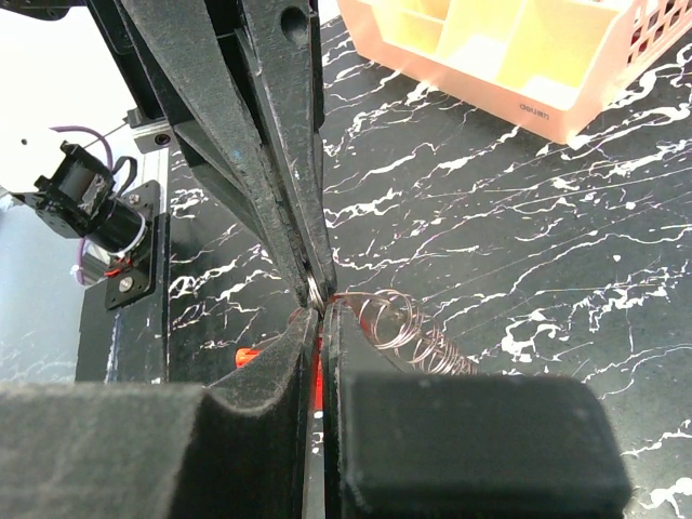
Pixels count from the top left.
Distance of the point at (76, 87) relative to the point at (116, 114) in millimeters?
Around 69 millimetres.
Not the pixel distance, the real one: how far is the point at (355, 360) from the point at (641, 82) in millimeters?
Around 436 millimetres.
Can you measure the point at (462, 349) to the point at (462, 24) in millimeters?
Around 334 millimetres.
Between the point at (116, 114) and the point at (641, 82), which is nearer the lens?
The point at (641, 82).
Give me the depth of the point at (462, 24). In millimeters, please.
Around 436 millimetres.
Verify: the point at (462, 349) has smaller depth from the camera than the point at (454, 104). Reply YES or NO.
YES.
